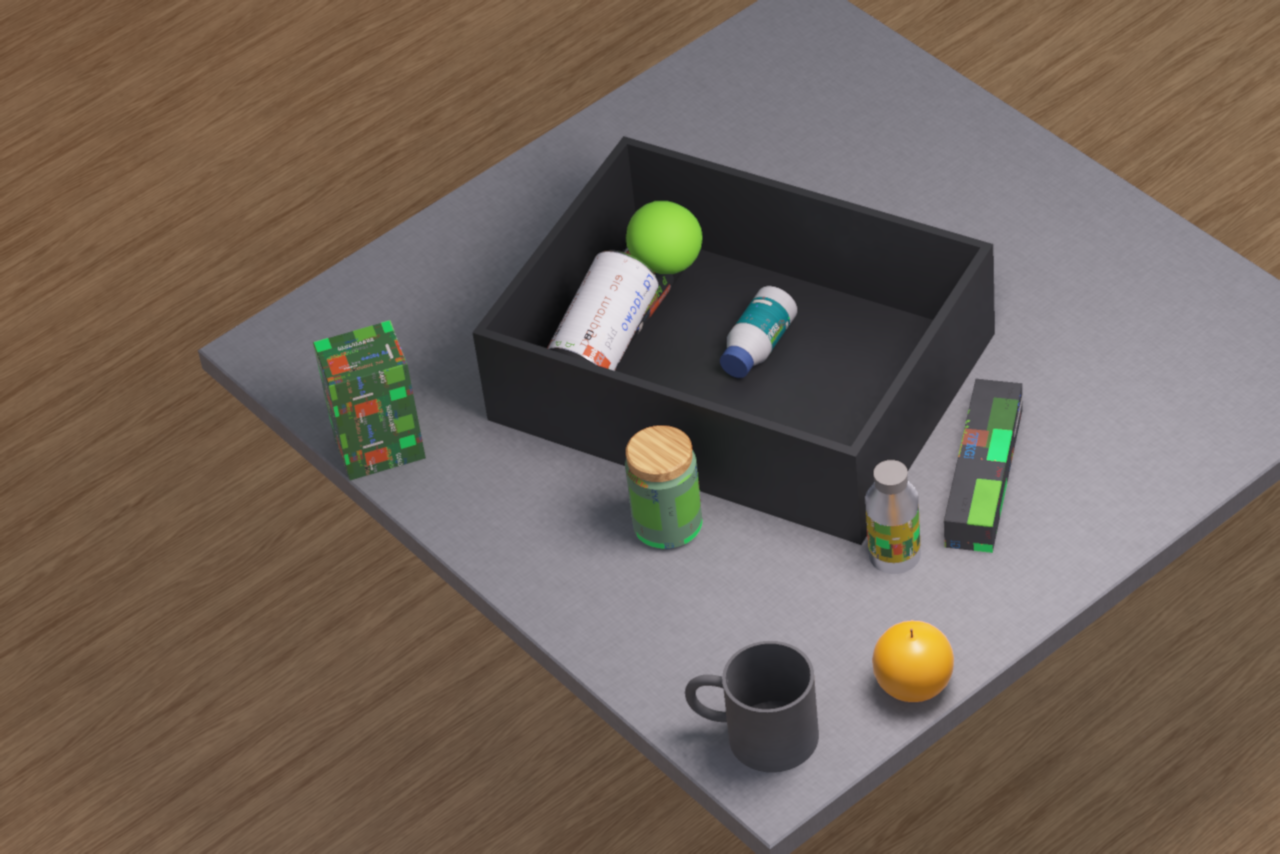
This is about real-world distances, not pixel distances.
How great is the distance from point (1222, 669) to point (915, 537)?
2.680 feet

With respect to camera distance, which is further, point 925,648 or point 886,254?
point 886,254

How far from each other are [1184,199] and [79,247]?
1.424 metres

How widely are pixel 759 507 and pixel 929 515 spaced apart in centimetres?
15.8

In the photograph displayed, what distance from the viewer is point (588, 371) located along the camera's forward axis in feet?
10.349

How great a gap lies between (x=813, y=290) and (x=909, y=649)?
52.7cm

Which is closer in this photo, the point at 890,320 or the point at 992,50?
the point at 890,320

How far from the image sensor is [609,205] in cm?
337.1

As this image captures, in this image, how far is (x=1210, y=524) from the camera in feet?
10.289

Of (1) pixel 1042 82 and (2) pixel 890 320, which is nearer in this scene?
(2) pixel 890 320

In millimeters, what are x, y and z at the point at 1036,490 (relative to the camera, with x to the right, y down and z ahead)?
(368, 59, 3162)

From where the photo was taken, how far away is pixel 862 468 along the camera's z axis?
3074mm

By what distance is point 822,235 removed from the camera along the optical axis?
3.318 m

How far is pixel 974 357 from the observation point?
3.272 metres

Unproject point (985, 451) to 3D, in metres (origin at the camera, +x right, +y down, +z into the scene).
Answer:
(0.320, 0.023, 3.150)

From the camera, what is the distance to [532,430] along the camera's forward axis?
10.704 feet

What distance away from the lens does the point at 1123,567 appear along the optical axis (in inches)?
121.58

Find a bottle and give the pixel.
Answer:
[893,520]
